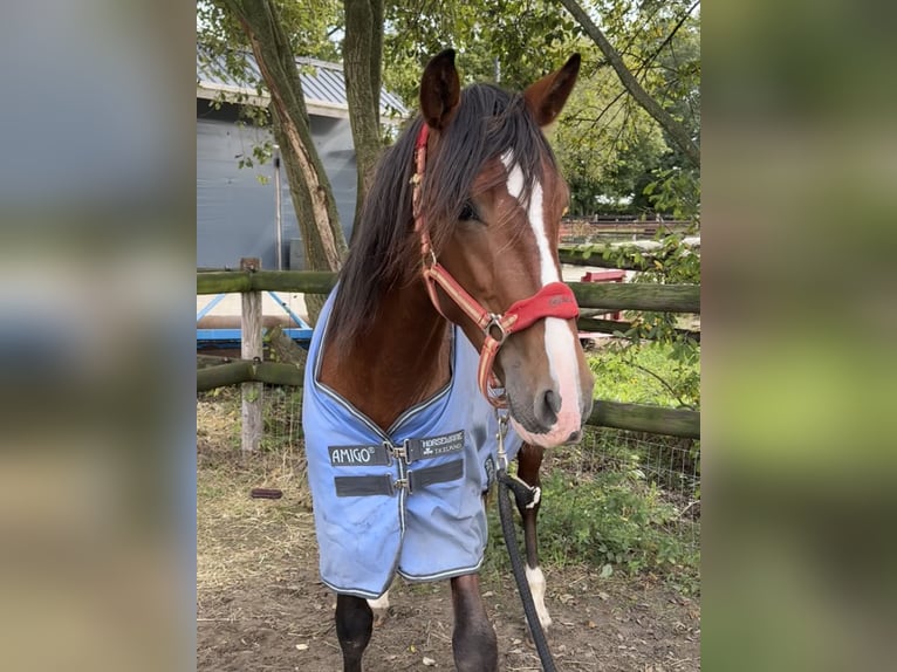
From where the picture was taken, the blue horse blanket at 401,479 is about 257.8 cm away.
